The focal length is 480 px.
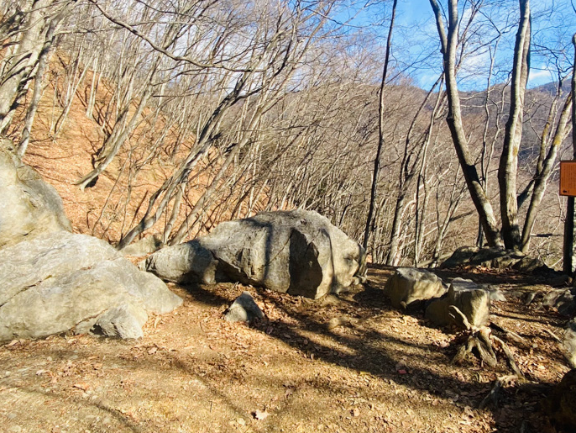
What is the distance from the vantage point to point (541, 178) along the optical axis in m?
9.15

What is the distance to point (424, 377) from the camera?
407cm

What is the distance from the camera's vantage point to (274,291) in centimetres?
556

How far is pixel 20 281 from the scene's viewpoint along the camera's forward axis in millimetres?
4142

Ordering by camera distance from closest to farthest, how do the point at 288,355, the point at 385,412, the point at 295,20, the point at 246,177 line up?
1. the point at 385,412
2. the point at 288,355
3. the point at 295,20
4. the point at 246,177

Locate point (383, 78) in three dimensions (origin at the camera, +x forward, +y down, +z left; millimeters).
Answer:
(10072, -2949, -2032)

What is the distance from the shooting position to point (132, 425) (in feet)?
10.3

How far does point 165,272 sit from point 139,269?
0.54m

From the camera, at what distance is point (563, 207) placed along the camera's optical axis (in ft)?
69.5

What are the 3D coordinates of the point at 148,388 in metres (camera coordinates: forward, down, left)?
(3.53, 1.21, 0.99)

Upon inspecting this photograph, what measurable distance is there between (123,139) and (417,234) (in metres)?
9.10

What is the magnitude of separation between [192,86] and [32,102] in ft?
10.5

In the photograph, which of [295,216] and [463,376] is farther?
[295,216]

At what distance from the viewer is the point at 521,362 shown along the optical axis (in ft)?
13.8

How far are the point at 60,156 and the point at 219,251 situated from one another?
26.4ft

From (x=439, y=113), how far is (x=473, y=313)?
1018 cm

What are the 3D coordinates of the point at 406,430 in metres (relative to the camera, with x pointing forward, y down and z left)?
(3.45, 1.47, -0.83)

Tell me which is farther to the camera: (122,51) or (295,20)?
(122,51)

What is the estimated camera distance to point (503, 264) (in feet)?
23.6

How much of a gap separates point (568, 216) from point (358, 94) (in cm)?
969

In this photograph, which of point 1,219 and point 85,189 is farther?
point 85,189

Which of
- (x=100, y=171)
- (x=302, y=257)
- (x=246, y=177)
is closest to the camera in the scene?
(x=302, y=257)

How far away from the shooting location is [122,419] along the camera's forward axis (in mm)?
3159
